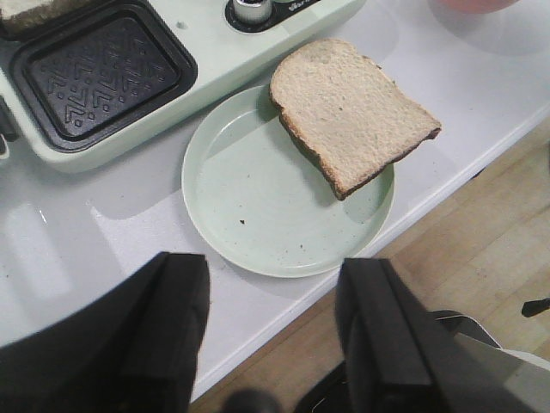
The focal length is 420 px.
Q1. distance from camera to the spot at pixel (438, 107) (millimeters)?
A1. 417 mm

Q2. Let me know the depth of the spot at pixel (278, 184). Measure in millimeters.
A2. 380 mm

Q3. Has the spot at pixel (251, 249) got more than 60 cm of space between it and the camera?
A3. nope

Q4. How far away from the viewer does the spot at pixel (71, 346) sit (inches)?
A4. 2.7 in

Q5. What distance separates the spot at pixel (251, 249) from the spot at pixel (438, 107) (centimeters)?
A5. 23.2 cm

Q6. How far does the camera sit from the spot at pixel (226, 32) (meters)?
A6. 0.378 m

